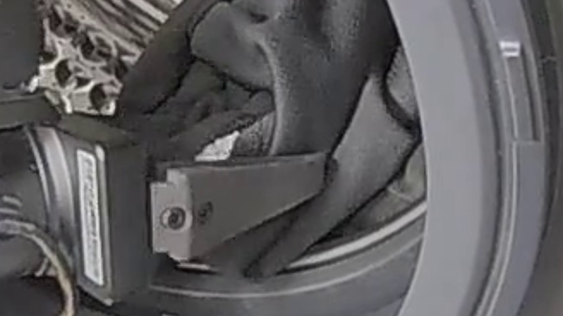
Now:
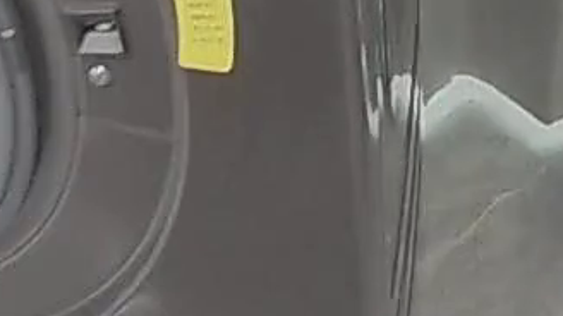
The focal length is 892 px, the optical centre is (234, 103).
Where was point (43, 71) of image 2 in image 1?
out of view
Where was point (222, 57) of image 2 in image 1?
out of view
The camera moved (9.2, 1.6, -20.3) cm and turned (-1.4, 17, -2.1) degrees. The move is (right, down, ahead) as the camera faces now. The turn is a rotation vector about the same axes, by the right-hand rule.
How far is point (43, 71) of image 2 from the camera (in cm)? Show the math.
In image 1: out of view, so can't triangulate
Depth by eye: about 36.2 cm
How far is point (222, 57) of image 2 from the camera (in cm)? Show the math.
In image 1: out of view, so can't triangulate
Depth by eye: about 32.6 cm
